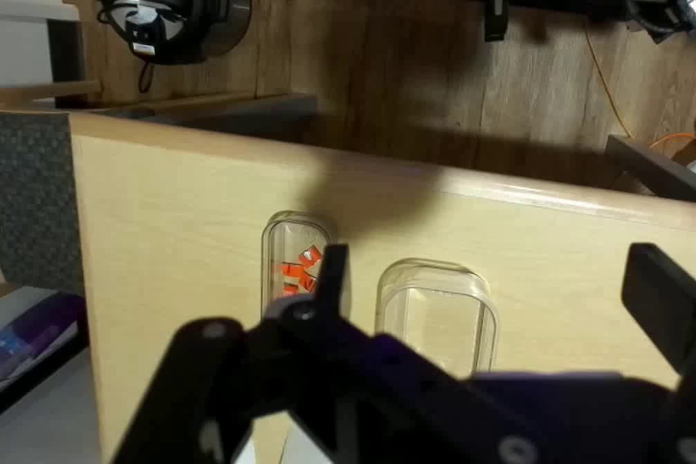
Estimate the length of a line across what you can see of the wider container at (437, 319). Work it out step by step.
True size ≈ 15.2 cm
Edges: (375, 307), (497, 324)
Size in pixels = √((497 - 375)² + (324 - 307)²) = 123 px
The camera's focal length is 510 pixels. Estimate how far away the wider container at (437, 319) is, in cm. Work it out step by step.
Distance from the camera = focal length · true size / size in pixels = 510 · 15.2 / 123 = 63.0 cm
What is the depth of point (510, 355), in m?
0.628
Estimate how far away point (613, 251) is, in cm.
56.6
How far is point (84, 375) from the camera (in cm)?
153.2
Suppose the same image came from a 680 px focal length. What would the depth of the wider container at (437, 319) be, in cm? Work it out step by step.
Distance from the camera = focal length · true size / size in pixels = 680 · 15.2 / 123 = 84.0 cm
